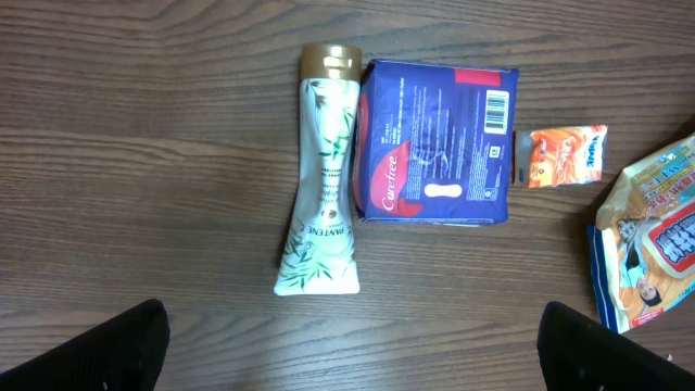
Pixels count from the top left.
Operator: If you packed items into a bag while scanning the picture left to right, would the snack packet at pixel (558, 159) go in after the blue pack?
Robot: yes
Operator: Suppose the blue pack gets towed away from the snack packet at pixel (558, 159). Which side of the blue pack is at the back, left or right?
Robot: right
